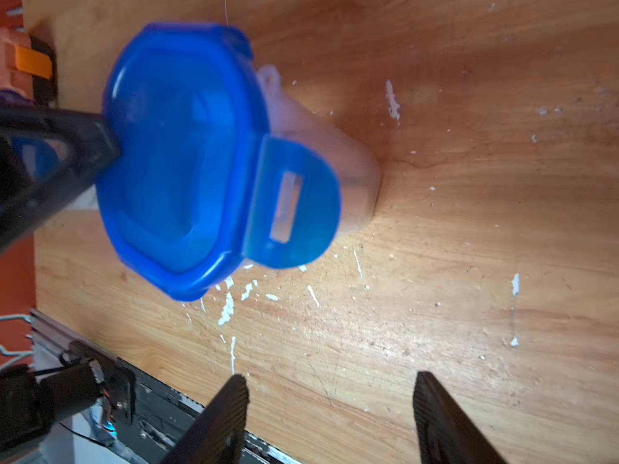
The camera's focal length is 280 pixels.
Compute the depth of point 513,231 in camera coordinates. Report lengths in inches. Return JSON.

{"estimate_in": 6.3}

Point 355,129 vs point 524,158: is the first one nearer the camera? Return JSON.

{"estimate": false}

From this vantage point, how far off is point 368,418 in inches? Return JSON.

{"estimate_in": 8.8}

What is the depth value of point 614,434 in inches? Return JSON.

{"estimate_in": 5.5}

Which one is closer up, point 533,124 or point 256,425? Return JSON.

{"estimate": "point 533,124"}

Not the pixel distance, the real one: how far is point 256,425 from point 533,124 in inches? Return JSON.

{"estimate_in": 13.2}

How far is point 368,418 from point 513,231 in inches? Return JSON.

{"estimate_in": 6.7}

